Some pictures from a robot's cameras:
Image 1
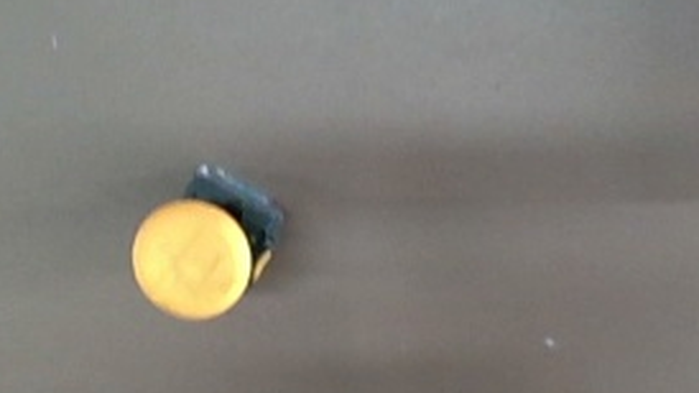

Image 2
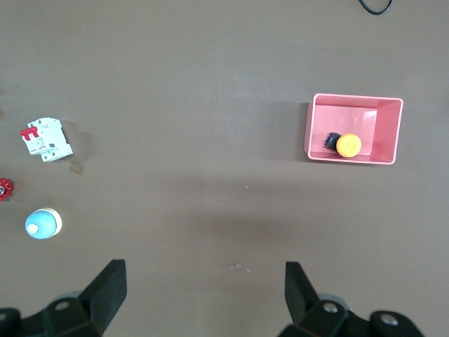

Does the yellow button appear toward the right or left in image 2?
Right
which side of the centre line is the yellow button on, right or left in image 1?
Left
